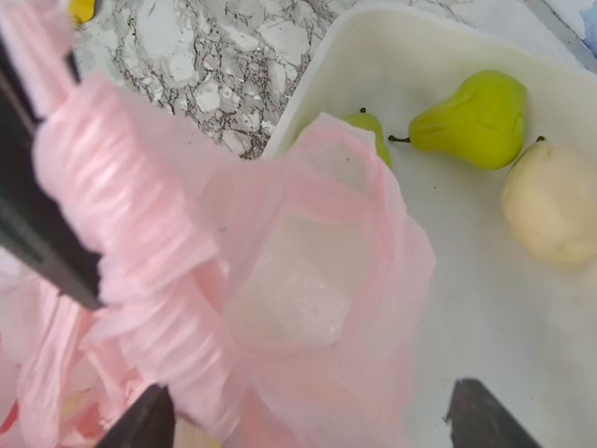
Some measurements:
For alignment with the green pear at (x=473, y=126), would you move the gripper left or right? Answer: From what I can see, right.
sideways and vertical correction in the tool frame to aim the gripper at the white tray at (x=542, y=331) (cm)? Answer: Go 17.5 centimeters to the right and 14.5 centimeters down.
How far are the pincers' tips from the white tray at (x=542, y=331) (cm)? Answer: About 28.0 centimeters from the white tray at (x=542, y=331).
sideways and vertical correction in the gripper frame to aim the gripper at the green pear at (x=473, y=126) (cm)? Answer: To line the gripper up with the green pear at (x=473, y=126) in its own frame, it should move 12.7 centimeters to the right and 2.1 centimeters down.
